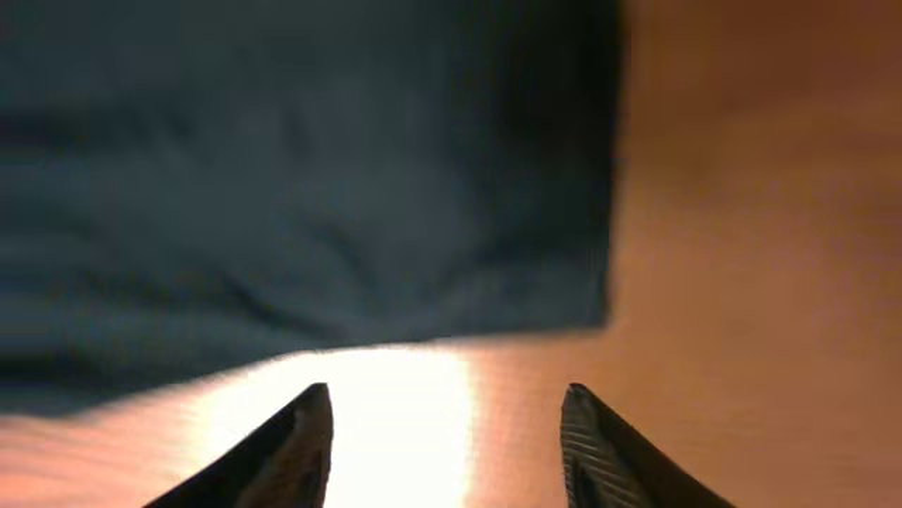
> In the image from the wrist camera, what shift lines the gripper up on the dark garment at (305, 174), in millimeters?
53 mm left and 27 mm up.
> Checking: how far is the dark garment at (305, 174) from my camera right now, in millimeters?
Close to 168 mm.
